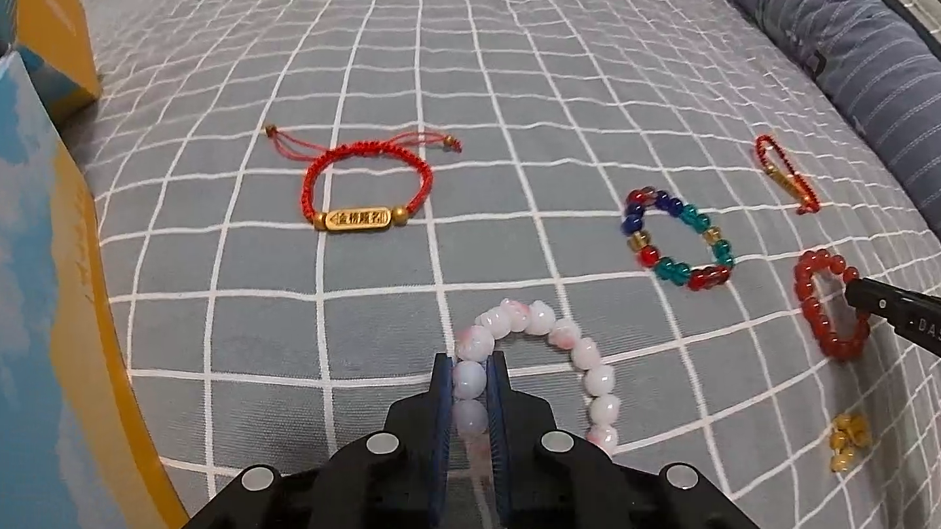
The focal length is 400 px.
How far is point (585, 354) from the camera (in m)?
0.148
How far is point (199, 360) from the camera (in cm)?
13.3
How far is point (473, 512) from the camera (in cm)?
12.0
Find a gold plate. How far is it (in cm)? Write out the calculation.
Position in the image: (377, 216)
Opposite edges: (324, 221), (390, 217)
Size in the image = sqrt((390 - 324)^2 + (221 - 217)^2) = 66 px
Real size ≈ 3.0 cm
Depth = focal length * real size / size in the image = 400 * 3.0 / 66 = 18.2 cm
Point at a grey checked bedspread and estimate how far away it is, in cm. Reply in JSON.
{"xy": [588, 68], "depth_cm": 29.5}
